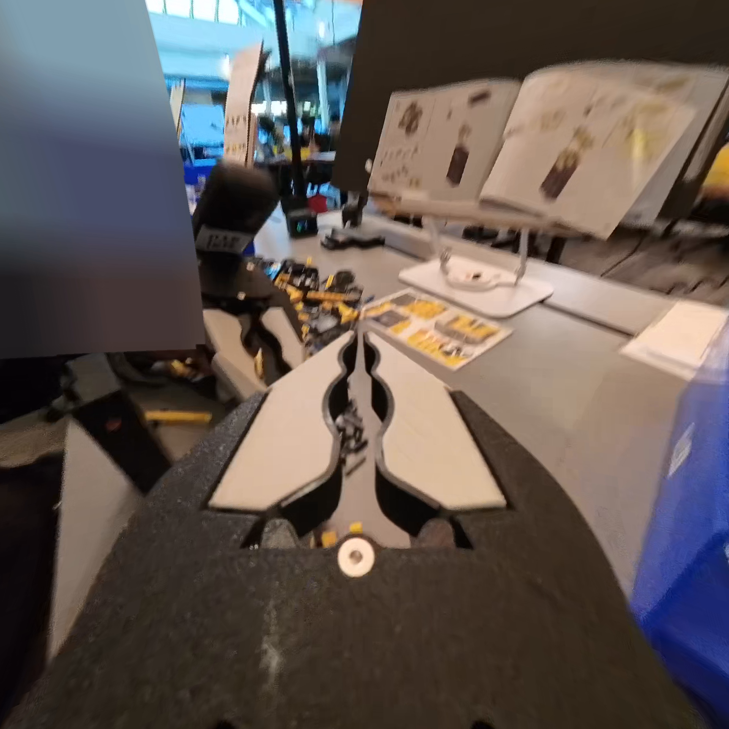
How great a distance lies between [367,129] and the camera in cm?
47.0

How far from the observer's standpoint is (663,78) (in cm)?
27.5

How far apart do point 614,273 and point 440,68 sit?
277.1cm

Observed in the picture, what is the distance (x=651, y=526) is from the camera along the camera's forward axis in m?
0.199

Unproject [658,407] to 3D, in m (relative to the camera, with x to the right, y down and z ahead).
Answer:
(0.279, 0.041, 0.290)

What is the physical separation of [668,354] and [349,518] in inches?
16.03

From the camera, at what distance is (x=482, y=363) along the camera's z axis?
351 mm

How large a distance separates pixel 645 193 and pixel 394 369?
36.9 centimetres

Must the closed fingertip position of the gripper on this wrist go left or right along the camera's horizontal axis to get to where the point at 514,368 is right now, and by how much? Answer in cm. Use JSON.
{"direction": "right", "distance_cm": 16.8}

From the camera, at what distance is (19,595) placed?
222 mm

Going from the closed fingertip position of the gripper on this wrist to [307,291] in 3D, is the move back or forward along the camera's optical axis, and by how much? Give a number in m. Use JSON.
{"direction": "forward", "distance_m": 0.348}

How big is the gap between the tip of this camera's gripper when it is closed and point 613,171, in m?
0.319

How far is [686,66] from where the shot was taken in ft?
0.881

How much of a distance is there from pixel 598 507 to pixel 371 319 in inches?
12.56

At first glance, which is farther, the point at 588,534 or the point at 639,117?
the point at 639,117

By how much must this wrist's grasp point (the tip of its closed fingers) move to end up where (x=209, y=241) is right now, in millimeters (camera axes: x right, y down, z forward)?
(-124, -84, 91)

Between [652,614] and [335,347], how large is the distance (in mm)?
169

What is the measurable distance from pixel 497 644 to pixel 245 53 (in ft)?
5.954

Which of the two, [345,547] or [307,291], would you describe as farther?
[307,291]

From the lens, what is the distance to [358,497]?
225 millimetres

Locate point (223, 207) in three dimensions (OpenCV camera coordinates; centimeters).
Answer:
(-9.8, -10.9, 21.3)

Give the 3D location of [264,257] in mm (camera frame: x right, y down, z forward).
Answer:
(-219, -234, 672)

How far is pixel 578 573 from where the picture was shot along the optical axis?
0.177 ft

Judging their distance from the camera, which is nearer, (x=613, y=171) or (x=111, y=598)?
(x=111, y=598)

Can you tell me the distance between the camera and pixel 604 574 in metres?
0.054

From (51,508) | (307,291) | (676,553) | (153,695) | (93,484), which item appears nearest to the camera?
(153,695)

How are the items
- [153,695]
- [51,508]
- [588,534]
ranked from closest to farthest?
[153,695]
[588,534]
[51,508]
